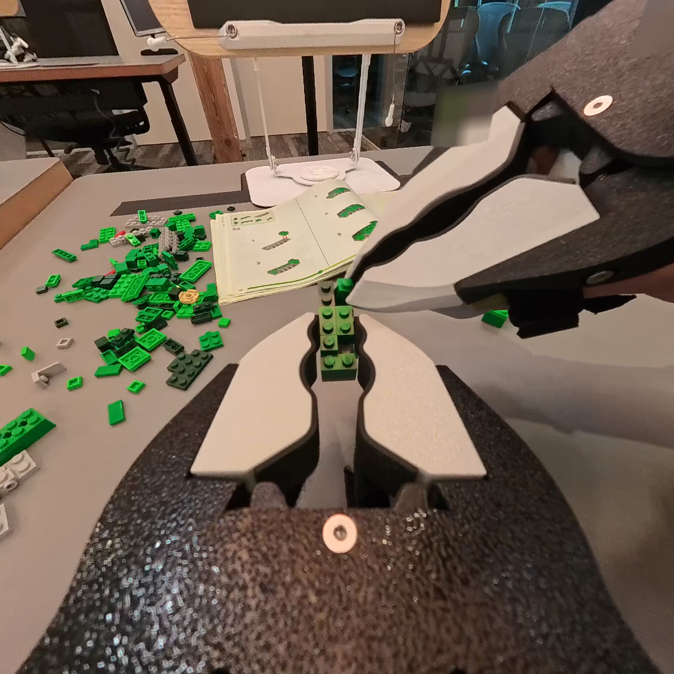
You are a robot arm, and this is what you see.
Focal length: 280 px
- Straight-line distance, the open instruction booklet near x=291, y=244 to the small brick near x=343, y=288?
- 20.1 cm.
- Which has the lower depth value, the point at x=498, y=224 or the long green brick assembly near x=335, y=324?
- The point at x=498, y=224.
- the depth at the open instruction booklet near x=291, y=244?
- 31.8 cm.
